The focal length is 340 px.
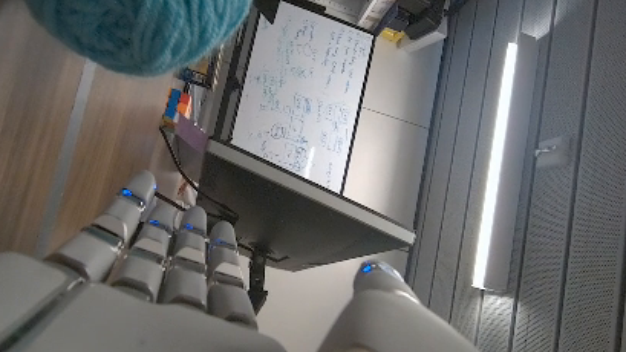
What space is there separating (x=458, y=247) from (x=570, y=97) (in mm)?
841

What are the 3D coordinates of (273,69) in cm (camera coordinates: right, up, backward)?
(-26.9, 60.7, -221.0)

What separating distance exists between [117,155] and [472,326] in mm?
2008

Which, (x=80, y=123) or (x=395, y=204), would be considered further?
(x=395, y=204)

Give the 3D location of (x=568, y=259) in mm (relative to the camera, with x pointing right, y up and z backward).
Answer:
(1029, -332, -1578)

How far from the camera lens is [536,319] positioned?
5.262 feet

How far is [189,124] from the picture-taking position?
21.63 inches

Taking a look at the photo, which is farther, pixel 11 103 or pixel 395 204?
pixel 395 204

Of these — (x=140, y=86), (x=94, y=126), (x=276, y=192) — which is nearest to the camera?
(x=94, y=126)

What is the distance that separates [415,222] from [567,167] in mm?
975

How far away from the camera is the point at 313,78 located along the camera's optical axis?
229.5cm

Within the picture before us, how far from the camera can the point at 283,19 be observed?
2291 mm

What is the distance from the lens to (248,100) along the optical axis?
6.974 feet

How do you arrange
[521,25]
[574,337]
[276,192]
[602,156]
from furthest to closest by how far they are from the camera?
[521,25], [602,156], [574,337], [276,192]

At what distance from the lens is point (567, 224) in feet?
5.38

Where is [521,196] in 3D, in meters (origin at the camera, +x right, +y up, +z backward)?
(1.005, -0.112, -1.896)

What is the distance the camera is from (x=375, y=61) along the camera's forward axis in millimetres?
2702

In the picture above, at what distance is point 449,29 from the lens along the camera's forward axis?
295.5 centimetres

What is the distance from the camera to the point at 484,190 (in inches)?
83.55

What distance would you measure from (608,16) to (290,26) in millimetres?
1519

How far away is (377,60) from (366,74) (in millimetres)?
327

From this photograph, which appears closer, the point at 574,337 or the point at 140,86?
the point at 140,86

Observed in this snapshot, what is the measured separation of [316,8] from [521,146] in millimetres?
1416
